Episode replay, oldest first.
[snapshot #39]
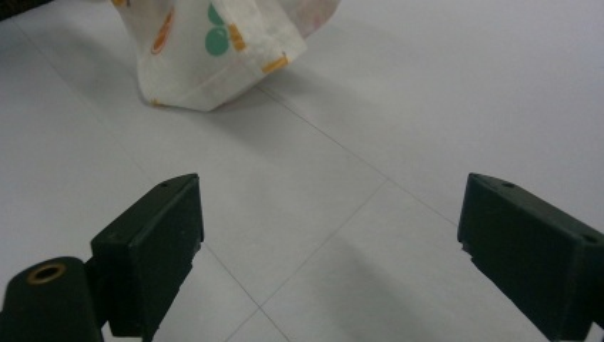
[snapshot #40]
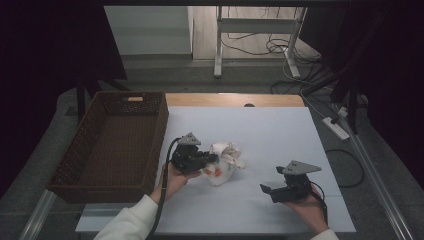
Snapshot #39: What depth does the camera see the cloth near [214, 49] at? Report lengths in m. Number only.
0.173

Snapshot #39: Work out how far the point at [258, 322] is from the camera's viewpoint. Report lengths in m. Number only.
0.133

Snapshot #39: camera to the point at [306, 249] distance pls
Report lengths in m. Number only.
0.150

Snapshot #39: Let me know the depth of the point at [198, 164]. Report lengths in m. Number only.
0.182

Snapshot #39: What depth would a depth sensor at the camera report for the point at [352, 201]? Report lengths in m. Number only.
0.164

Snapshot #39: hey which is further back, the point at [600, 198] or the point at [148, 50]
point at [148, 50]

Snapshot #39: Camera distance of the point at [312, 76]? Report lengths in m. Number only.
0.221

